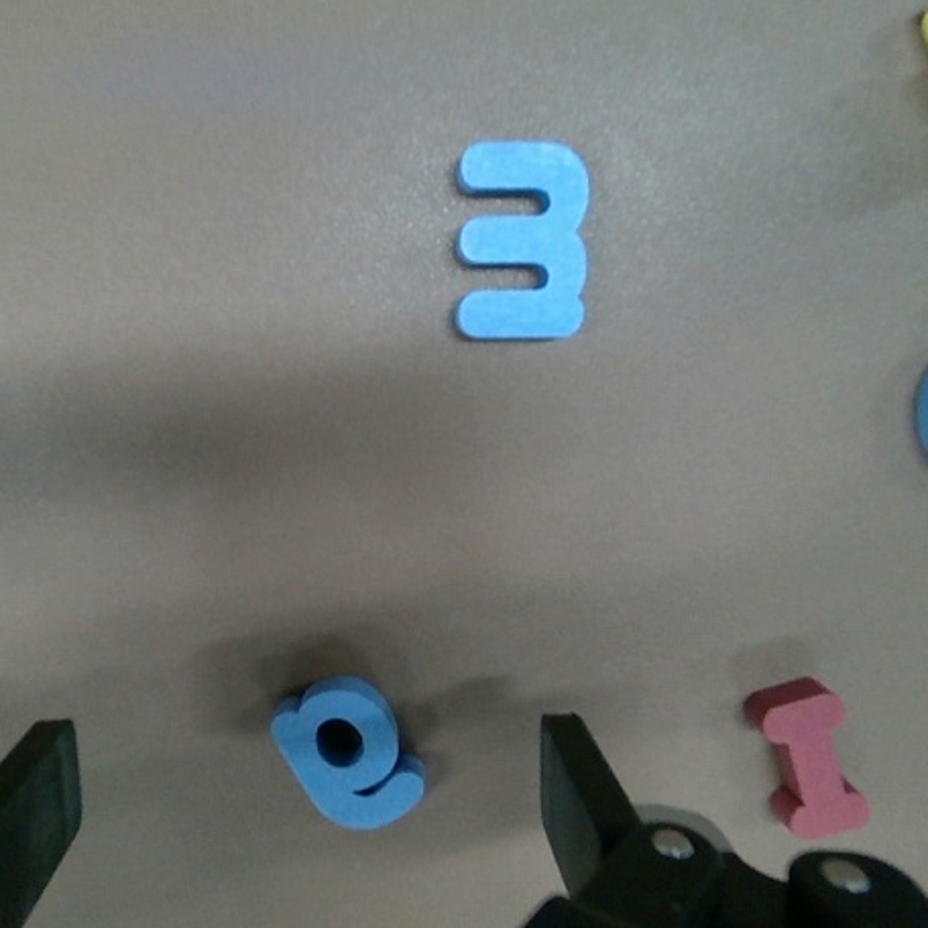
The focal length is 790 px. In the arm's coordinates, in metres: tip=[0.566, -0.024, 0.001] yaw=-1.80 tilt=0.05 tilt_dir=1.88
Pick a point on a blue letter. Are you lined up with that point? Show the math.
Blue letter: at (346, 754)
Spot straight below the gripper: (310, 729)
Error right in the picture ~ 0.006 m
Error up in the picture ~ -0.006 m
Picture right, in the arm's axes = (cos(yaw), sin(yaw)) = (cos(-1.80), sin(-1.80)) = (-0.227, -0.974)
Picture up, in the arm's axes = (-sin(yaw), cos(yaw)) = (0.974, -0.227)
Move = error right * picture right + error up * picture up = 0.006 * (-0.227, -0.974) + (-0.006) * (0.974, -0.227) = (-0.007, -0.004) m
Target = tip + move = (0.566, -0.024) + (-0.007, -0.004) = (0.559, -0.028) m
Length of the move = sqrt((-0.007)**2 + (-0.004)**2) = 0.008 m
Lined up (within 0.02 m)? 0.008 < 0.02, so yes
